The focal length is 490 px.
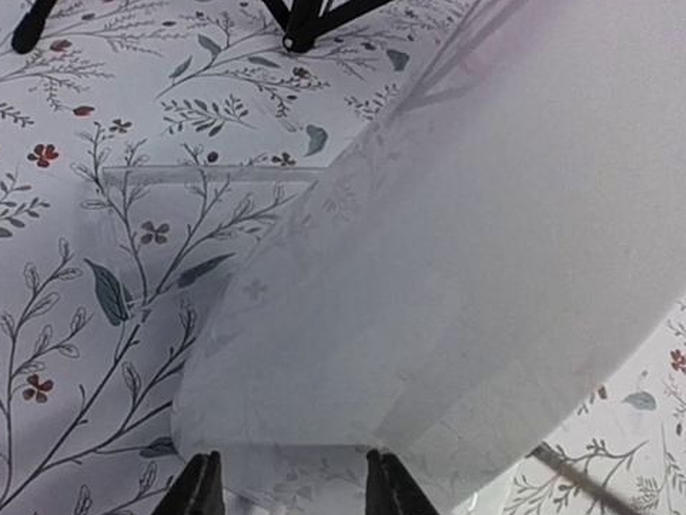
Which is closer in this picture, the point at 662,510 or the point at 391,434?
the point at 391,434

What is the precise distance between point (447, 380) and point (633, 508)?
0.20 meters

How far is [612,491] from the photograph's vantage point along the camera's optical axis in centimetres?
20.1

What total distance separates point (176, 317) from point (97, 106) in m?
0.14

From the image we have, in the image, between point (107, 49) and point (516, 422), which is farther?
point (107, 49)

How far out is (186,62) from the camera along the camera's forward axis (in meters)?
0.28

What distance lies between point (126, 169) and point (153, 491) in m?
0.15

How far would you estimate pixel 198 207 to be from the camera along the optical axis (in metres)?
0.22

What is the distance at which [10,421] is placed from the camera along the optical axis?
14.4cm

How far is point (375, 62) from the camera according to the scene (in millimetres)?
342

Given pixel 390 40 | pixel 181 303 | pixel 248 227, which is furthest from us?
pixel 390 40

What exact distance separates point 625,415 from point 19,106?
0.38m

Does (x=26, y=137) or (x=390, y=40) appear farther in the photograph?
(x=390, y=40)

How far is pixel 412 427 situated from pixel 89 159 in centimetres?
20.6

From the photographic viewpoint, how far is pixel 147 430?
0.16m

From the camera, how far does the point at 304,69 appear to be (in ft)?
1.03

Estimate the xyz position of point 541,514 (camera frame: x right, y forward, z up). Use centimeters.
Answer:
(9.1, 18.6, -11.5)

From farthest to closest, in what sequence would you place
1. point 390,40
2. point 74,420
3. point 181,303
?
point 390,40 > point 181,303 > point 74,420

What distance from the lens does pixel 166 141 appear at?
24.1cm

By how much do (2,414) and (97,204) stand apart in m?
0.11

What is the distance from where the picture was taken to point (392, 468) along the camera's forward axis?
8.7cm

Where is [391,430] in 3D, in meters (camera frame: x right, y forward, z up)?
(0.011, 0.103, -0.038)

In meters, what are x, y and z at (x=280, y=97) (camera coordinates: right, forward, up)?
(-0.038, 0.287, 0.098)
